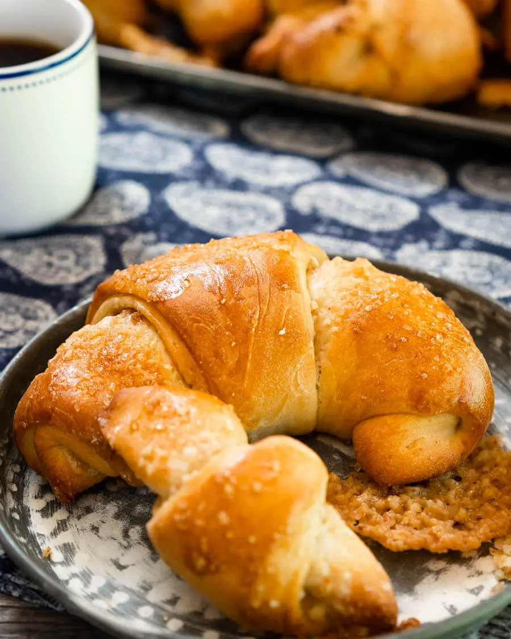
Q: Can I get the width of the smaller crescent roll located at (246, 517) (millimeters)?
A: approx. 43 mm
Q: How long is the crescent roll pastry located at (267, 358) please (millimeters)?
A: approx. 120 mm
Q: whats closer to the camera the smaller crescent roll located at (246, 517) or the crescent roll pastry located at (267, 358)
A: the smaller crescent roll
